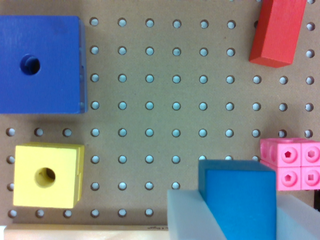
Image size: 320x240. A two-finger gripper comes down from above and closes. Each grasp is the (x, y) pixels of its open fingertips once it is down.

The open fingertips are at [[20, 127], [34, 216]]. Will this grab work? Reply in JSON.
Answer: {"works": true}

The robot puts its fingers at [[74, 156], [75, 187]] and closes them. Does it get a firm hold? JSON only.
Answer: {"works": false, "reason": "too_narrow"}

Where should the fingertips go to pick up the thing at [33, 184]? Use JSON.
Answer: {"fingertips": [[11, 169], [94, 173]]}

